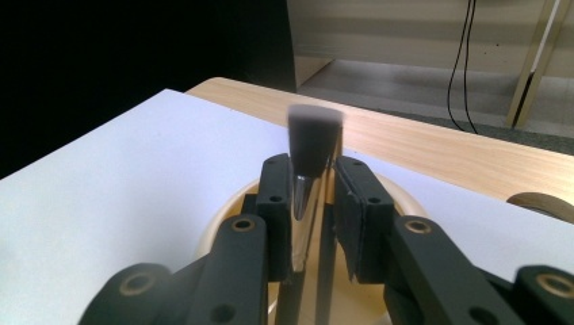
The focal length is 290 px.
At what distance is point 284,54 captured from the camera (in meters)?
1.283

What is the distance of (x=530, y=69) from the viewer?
109.4 centimetres

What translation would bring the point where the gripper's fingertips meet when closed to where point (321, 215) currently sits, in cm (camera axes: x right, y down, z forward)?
(0.5, 1.2, 0.2)

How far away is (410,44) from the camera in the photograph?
1.294m

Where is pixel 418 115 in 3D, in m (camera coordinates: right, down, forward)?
(0.663, -0.235, 1.459)

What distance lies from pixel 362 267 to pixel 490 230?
0.179 m

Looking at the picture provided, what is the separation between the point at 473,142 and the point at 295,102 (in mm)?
238

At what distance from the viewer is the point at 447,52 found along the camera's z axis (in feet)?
3.992

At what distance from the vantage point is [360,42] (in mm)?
1439

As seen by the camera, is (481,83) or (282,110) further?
(481,83)

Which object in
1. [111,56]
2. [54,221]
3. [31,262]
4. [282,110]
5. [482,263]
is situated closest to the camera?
[482,263]

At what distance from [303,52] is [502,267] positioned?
1654 millimetres

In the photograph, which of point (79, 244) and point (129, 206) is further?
point (129, 206)

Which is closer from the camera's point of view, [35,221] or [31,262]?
[31,262]

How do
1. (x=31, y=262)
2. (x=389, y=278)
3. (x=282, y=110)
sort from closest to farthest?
(x=389, y=278)
(x=31, y=262)
(x=282, y=110)

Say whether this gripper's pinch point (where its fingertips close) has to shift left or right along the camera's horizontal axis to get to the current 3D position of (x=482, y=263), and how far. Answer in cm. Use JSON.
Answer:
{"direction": "right", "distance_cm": 11.9}

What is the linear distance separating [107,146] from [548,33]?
4.478 ft

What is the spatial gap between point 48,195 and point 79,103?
0.500 metres

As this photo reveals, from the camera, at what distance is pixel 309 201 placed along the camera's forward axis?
0.111 m

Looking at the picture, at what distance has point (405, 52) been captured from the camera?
1.330 meters

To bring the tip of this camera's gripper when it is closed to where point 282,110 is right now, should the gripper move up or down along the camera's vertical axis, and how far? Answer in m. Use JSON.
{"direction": "up", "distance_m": 0.085}

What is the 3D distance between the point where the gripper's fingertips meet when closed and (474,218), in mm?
169

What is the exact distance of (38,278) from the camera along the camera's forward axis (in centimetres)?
25.3

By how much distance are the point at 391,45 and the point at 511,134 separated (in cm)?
64.5

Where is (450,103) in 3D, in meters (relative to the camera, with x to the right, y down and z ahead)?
(0.797, -0.288, 1.417)

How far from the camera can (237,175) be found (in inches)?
12.05

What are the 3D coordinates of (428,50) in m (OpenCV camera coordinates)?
(0.617, -0.485, 1.263)
